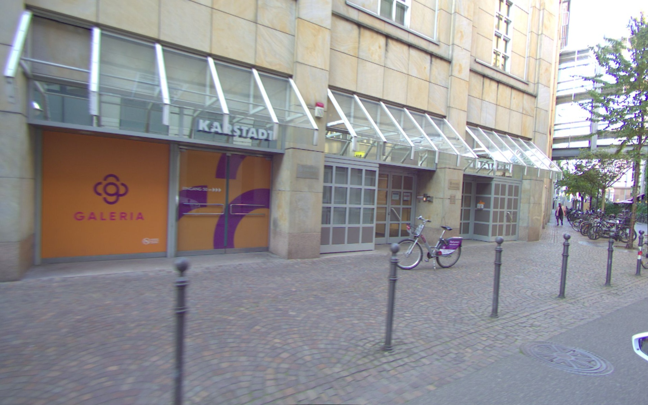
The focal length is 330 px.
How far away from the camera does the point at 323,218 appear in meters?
8.35

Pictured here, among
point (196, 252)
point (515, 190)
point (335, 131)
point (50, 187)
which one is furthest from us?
point (515, 190)

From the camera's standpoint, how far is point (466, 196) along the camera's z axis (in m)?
12.9

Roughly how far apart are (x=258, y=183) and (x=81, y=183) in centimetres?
342

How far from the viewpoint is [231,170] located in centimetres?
756

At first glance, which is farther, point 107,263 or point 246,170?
point 246,170

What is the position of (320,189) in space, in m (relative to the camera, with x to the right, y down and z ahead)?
(-0.15, -0.37, 8.22)

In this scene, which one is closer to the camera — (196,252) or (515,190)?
(196,252)

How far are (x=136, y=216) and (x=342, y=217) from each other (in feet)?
15.3

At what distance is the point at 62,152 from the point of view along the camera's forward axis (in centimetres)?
589

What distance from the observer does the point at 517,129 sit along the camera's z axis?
12575mm

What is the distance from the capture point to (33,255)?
18.8ft

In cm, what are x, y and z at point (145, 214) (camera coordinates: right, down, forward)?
(-363, 18, 666)

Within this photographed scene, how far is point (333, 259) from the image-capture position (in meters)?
7.66

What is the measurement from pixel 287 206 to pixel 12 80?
15.5 ft

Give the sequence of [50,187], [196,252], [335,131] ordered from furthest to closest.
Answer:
1. [335,131]
2. [196,252]
3. [50,187]

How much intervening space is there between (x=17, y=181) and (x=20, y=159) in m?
0.35

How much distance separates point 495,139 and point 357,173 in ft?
20.6

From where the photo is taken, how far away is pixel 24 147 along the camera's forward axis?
527cm

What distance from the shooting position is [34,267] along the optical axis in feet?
18.3

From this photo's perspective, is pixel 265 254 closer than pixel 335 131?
Yes

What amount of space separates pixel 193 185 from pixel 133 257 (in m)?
1.80

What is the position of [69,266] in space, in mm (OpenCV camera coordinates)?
(-4567, 1050, 5906)
